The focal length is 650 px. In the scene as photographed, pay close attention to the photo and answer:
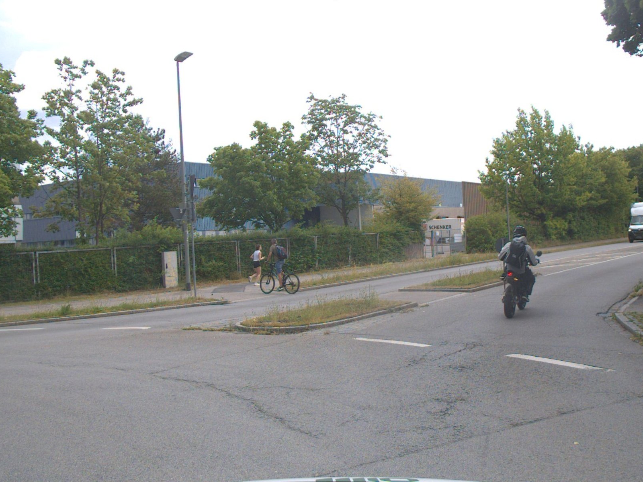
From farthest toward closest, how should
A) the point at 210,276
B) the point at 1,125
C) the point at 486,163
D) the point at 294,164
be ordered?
the point at 486,163
the point at 294,164
the point at 210,276
the point at 1,125

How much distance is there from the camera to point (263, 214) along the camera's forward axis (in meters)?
33.5

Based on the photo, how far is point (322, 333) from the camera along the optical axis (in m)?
12.2

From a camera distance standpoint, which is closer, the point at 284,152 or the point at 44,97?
the point at 44,97

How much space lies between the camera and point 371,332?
1172cm

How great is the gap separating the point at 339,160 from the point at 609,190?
41.3 meters

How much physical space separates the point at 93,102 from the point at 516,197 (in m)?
43.0

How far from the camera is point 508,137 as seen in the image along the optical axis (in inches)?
2106

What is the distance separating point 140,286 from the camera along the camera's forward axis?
26.9m

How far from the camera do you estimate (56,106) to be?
2859 cm

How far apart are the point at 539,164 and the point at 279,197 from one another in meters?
31.0

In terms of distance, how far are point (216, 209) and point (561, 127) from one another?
111 feet

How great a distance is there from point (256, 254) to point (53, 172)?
9.32 m

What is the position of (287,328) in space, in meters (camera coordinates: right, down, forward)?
(-0.66, 1.65, 12.81)

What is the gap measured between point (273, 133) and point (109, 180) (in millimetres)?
8679

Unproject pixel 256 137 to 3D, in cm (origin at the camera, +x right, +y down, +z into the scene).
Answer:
(-335, -508, 3351)

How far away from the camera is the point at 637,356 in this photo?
8.32 m

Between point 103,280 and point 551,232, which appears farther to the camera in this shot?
point 551,232

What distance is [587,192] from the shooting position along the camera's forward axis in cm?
5898

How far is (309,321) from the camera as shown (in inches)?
529

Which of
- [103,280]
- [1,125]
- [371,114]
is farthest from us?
[371,114]

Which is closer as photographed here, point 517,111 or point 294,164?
point 294,164

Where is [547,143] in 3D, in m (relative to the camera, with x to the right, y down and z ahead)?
(20.69, -8.49, 59.10)
